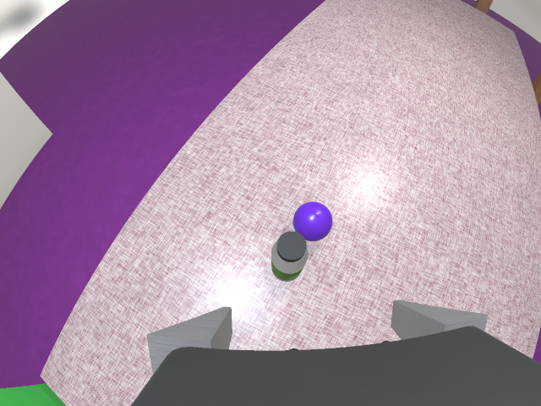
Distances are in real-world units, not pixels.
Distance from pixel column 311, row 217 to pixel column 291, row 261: 3.6 inches
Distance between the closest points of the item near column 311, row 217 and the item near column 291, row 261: 0.8 inches
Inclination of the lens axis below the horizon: 66°
